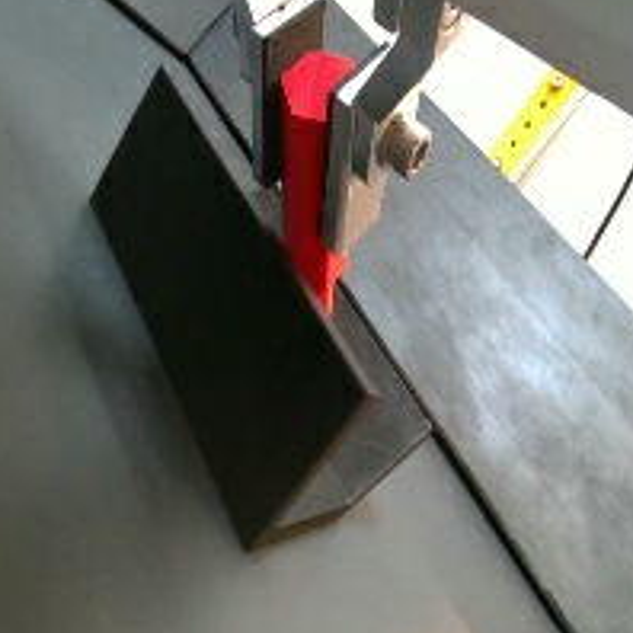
Can you tell me which is farther away, the surface at x=337, y=525 or the surface at x=244, y=548? Format: JSON
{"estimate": "surface at x=337, y=525"}
Along the viewing direction, how far away is the surface at x=497, y=119? Report lengths in mm. Format: JSON
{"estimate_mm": 572}
Work out how far the surface at x=247, y=573 is from the camera's viewpoint. Report lengths in mm. Format: JSON
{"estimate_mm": 133}
How far are the surface at x=244, y=548 and the surface at x=167, y=222 from each other? Report lengths in mm. Format: JSON
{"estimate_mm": 82}
what is distance of the surface at x=225, y=394 to the camera
Report lengths in mm. Format: JSON
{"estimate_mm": 146}
please estimate depth for the surface at x=167, y=222
Report lengths in mm. Format: JSON
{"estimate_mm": 165}
The surface at x=142, y=375 — depth? Report lengths in mm. Format: JSON
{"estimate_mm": 148}
